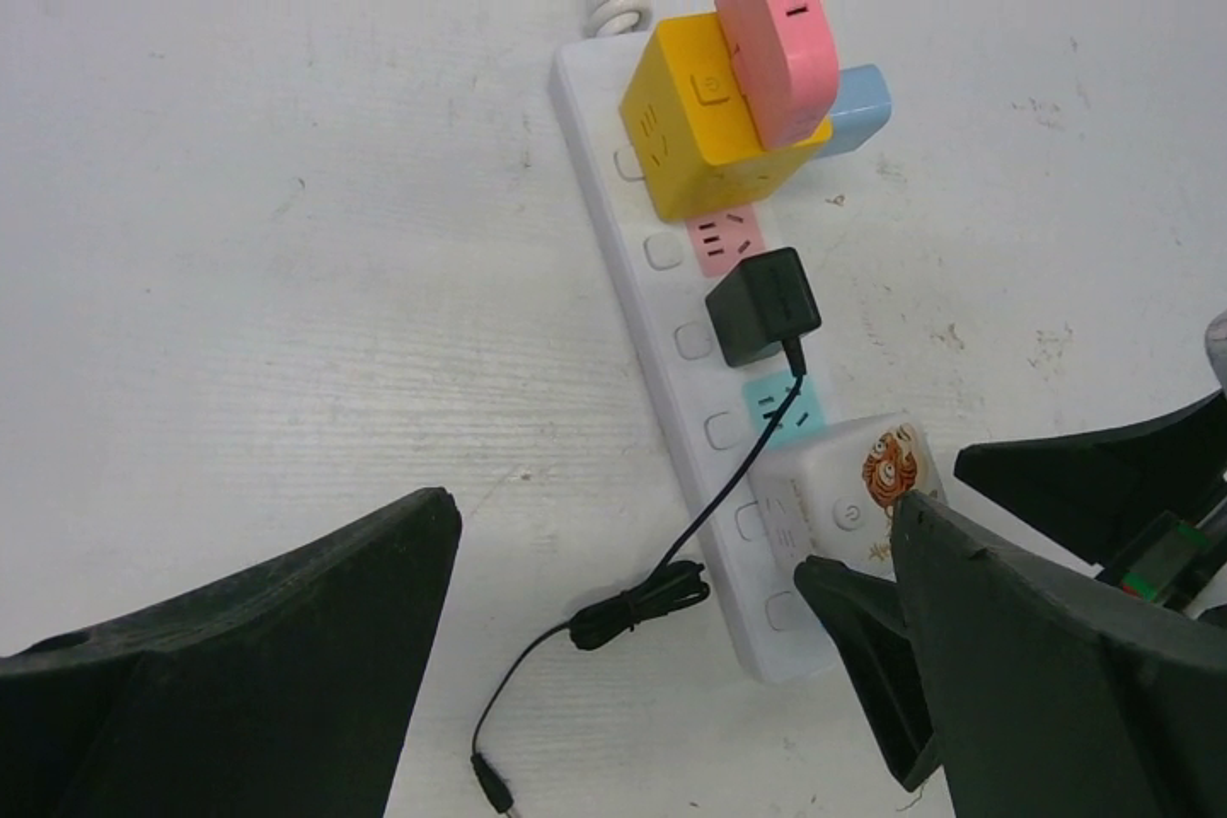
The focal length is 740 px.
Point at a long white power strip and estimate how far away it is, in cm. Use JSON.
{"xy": [713, 399], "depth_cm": 33.1}
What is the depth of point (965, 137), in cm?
42.2
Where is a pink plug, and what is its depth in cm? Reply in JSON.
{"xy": [767, 72], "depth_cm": 25.0}
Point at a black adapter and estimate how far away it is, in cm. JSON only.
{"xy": [762, 311], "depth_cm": 28.6}
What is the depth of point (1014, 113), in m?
0.435
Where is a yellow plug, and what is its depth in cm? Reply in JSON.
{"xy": [713, 171], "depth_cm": 28.1}
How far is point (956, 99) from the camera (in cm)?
42.3
